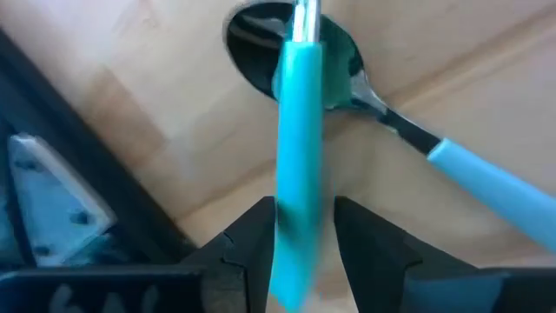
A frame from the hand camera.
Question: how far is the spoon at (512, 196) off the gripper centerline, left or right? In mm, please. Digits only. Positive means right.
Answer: +60

